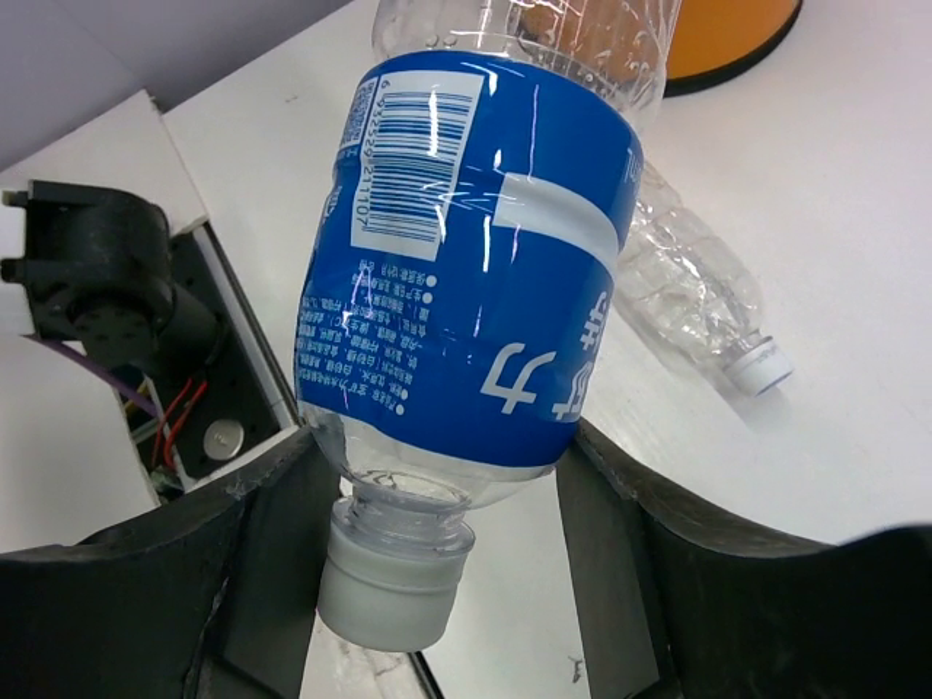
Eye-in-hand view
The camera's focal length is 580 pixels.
the white cap at (x=765, y=364) how wide
(Unit: centimeters) Leave out the unit.
=> 3.0
How much distance lies between the blue label at (x=481, y=204) and the bottle at (x=685, y=287), point to point (centimeters)? Leave out the unit.
=> 30.5
Any idea how wide the blue label is (centimeters)? Leave out the unit.
=> 6.1
Which sits further from the lens, the blue label or the white cap at (x=765, y=364)?
=> white cap
